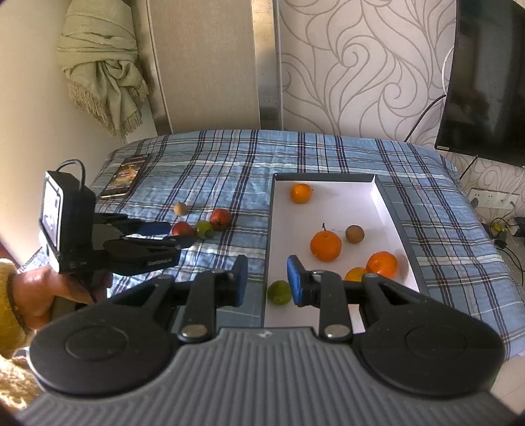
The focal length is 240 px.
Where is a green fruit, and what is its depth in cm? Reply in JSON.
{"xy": [279, 292], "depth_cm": 24.9}
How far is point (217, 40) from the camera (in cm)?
52.3
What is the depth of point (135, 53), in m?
0.523
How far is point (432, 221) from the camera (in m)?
0.346
